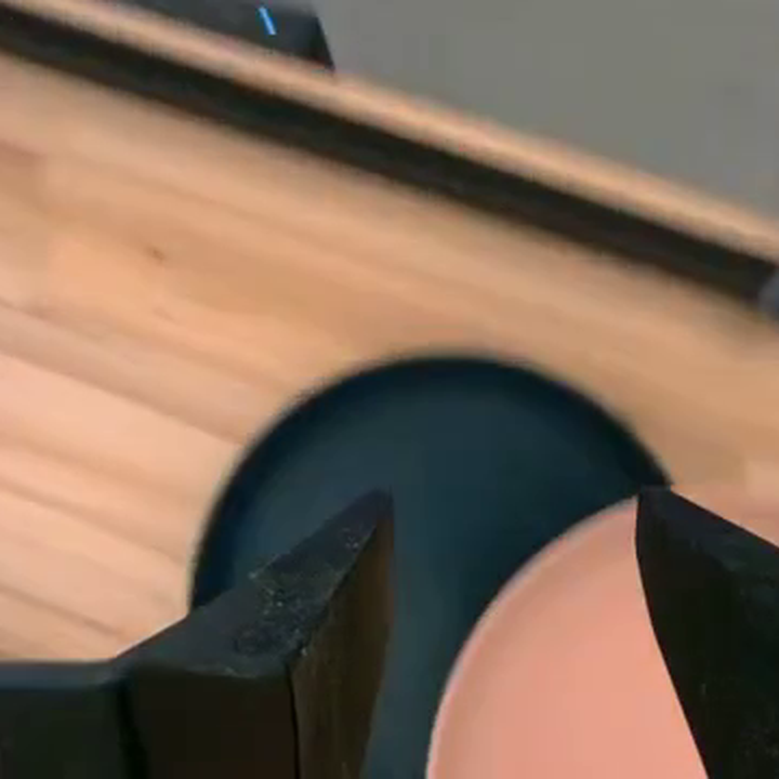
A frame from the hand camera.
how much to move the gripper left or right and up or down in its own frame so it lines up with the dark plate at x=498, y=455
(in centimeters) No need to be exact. right: 1cm / down: 7cm
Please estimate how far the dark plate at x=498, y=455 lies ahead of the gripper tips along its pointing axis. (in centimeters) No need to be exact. 18cm
